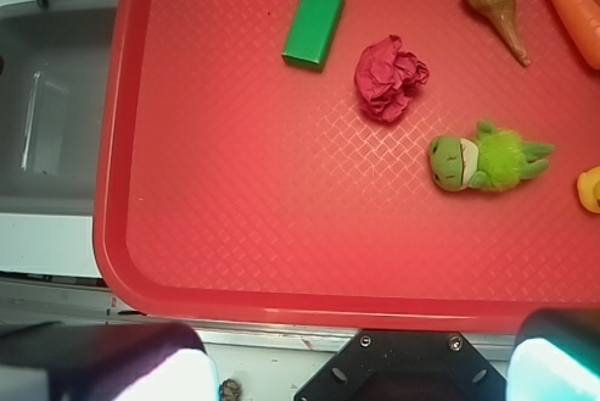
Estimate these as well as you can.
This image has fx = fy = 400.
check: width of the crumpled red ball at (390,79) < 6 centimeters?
Yes.
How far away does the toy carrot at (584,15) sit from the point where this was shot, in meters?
0.27 meters.
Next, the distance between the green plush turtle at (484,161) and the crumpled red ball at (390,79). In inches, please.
3 inches.
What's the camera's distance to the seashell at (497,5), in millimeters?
269 millimeters.
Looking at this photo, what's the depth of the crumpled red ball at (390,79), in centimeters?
25 centimeters.
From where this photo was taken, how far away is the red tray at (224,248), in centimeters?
28 centimeters.
